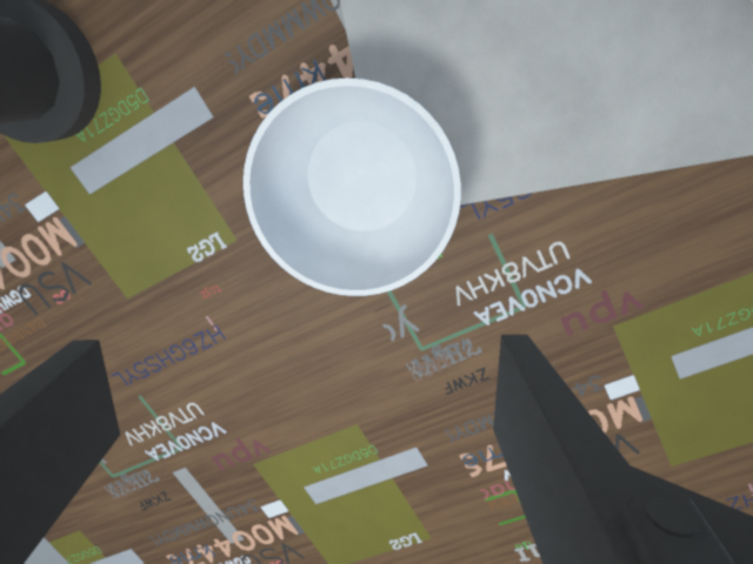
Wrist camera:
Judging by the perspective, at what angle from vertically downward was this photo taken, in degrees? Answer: 23
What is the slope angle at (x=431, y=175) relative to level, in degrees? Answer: 51
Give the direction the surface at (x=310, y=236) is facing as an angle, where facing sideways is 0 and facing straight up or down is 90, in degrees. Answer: 33
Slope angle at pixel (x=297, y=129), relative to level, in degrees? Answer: 58
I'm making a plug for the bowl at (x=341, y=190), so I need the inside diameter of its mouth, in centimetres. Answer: 11.7
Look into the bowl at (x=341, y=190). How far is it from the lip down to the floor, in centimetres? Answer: 5.2
